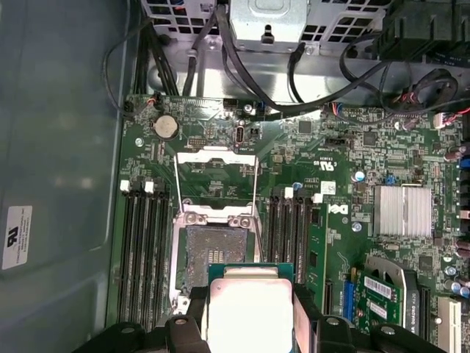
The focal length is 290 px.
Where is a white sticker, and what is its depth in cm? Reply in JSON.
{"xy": [18, 220], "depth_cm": 14.3}
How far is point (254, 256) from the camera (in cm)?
24.9
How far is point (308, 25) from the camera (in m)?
0.25
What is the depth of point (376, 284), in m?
0.20
